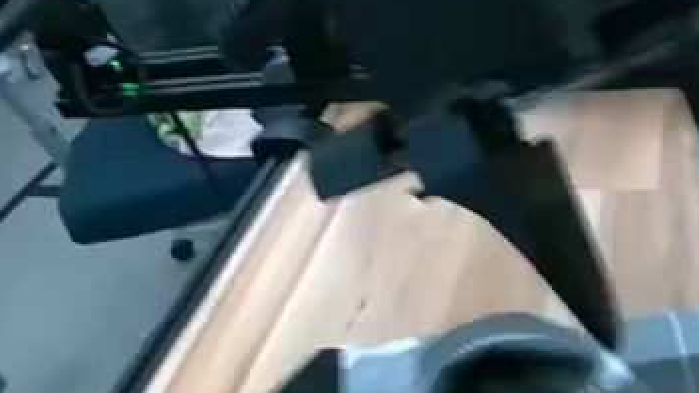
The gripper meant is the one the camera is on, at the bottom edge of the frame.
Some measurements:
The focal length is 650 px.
wrist frame vert delta from the gripper's centerline to the towel @ (515, 356): Up by 0.3 inches.
the towel @ (515, 356) lateral offset relative to the gripper: Right by 0.6 inches.
